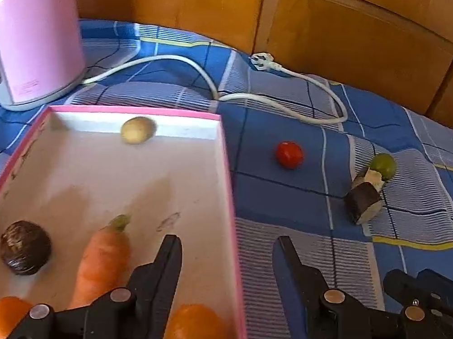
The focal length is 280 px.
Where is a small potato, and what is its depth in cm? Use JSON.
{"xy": [137, 130], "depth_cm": 25.5}
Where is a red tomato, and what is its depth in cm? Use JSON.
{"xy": [290, 153], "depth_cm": 27.3}
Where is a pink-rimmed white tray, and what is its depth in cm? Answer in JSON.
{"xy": [228, 198], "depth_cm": 19.9}
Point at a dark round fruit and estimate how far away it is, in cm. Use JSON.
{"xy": [25, 254], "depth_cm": 14.3}
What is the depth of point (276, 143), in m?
0.30
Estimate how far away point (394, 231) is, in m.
0.24
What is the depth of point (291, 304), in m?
0.08
